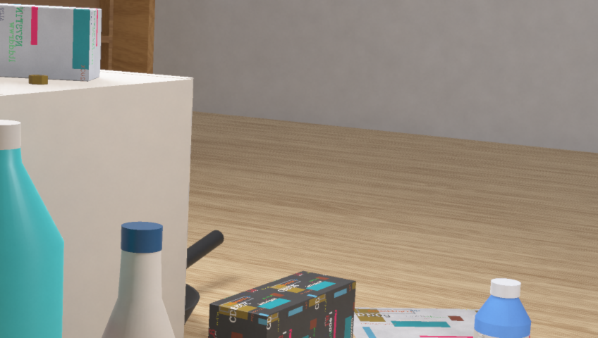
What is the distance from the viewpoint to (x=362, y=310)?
4.882 feet

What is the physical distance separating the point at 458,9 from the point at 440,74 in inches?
8.16

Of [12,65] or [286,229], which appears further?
[286,229]

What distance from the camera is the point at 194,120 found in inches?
143.09

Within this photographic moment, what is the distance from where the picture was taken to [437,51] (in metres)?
3.496

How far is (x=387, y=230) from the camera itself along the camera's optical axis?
6.628 ft

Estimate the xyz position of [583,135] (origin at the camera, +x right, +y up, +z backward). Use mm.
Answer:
(836, 98, -3328)

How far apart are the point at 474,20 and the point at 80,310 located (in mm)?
2691

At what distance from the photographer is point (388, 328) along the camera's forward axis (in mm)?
1410

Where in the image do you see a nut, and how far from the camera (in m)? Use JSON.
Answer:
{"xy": [38, 79], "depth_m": 0.880}

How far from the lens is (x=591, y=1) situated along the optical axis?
3.275 meters

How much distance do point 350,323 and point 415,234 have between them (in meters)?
0.786

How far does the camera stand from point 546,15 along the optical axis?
3.337 m

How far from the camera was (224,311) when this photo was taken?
1.098 metres

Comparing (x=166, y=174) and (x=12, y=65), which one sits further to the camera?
(x=166, y=174)

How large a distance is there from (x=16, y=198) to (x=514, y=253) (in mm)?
1291

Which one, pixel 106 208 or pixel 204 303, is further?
pixel 204 303

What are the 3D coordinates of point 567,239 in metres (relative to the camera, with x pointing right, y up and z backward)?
(0.480, -0.126, -2.028)
